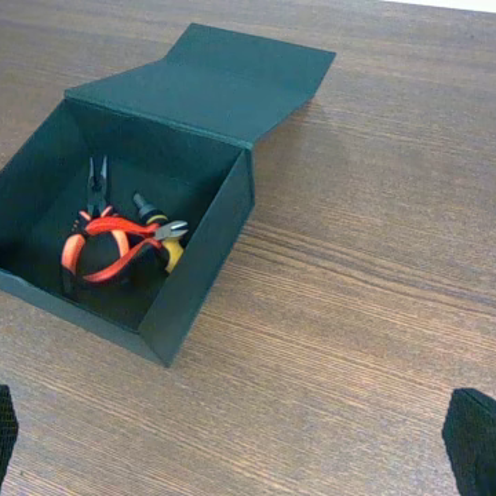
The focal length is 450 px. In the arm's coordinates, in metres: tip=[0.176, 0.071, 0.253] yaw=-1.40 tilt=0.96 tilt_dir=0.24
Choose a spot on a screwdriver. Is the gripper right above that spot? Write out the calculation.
Screwdriver: pixel (152, 215)
Spot straight below the gripper: (262, 480)
Error right in the image: about -0.097 m
Error up in the image: about 0.221 m
Image right, in the arm's axes = (cos(yaw), sin(yaw)) = (cos(-1.40), sin(-1.40)) = (0.170, -0.985)
Image up, in the arm's axes = (-sin(yaw), cos(yaw)) = (0.985, 0.170)
Move = error right * image right + error up * image up = -0.097 * (0.170, -0.985) + 0.221 * (0.985, 0.170) = (0.201, 0.133) m
Goal = tip + move = (0.176, 0.071) + (0.201, 0.133) = (0.377, 0.204) m
Length of the move = sqrt(0.201^2 + 0.133^2) = 0.241 m
Lined up (within 0.02 m)? 0.241 >= 0.02, so no
